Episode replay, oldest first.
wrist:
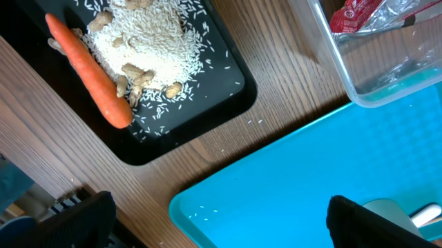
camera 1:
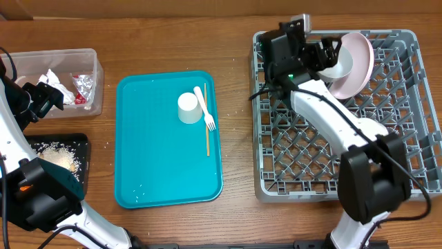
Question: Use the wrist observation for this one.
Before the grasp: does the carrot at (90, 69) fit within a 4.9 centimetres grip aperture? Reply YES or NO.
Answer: YES

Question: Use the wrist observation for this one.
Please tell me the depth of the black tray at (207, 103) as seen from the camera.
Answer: Approximately 28 centimetres

